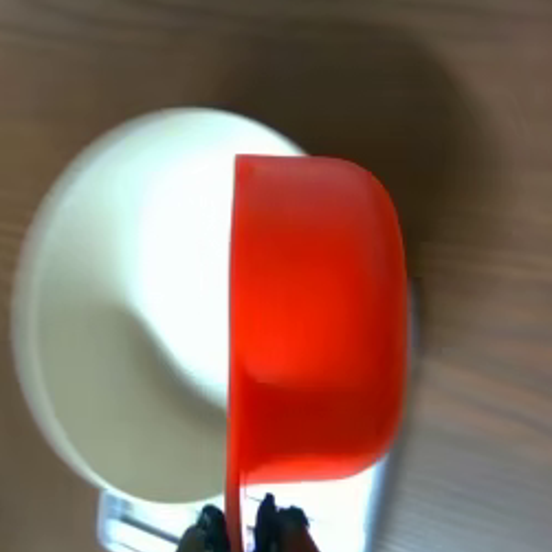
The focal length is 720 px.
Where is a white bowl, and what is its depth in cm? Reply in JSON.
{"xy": [122, 311], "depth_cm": 37.2}
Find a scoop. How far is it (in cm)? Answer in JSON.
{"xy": [315, 383], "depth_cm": 9.7}
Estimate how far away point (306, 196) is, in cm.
10.5
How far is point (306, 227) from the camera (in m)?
0.102
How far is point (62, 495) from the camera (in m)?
0.456
